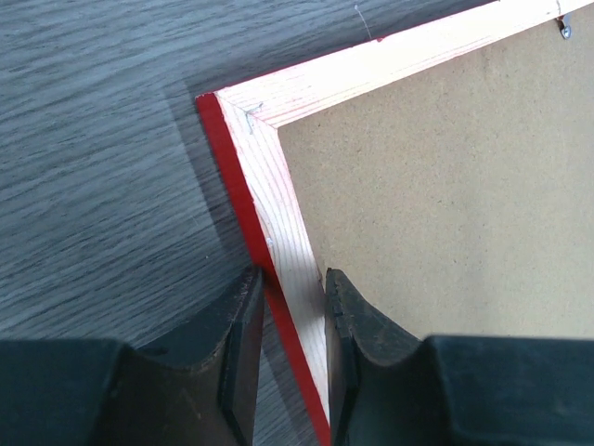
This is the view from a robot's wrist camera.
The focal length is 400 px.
Query: Estimate the camera's range to the surface at column 496, row 256. Answer in a sentence.
Result: The distance from the camera to the surface at column 496, row 256 comes out to 0.221 m.
Query: Is the surface at column 44, row 286 in excess of 0.2 m from the lens? (yes/no)
Result: no
Query: What's the 3D distance the surface at column 172, row 183 to the surface at column 496, row 256? Answer in a sentence.
Result: The actual distance between the surface at column 172, row 183 and the surface at column 496, row 256 is close to 0.180 m.
Query: What's the z-distance of the surface at column 222, row 309 from the camera? Answer in a sentence.
Result: The range from the camera to the surface at column 222, row 309 is 0.099 m.
Query: camera to the surface at column 524, row 168 distance pls
Answer in a sentence.
Result: The image puts the surface at column 524, row 168 at a depth of 0.218 m.
